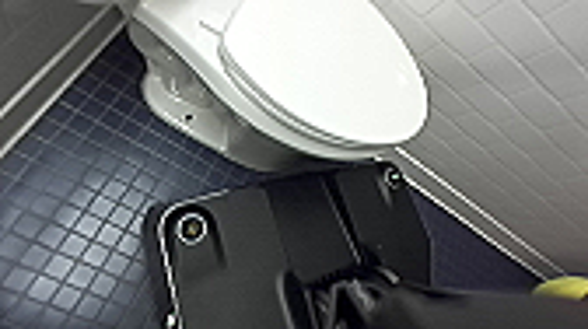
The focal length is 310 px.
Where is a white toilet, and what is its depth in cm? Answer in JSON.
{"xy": [281, 78], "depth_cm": 52.8}
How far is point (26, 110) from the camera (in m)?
0.736
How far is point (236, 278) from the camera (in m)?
0.591
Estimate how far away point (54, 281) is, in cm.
70.0
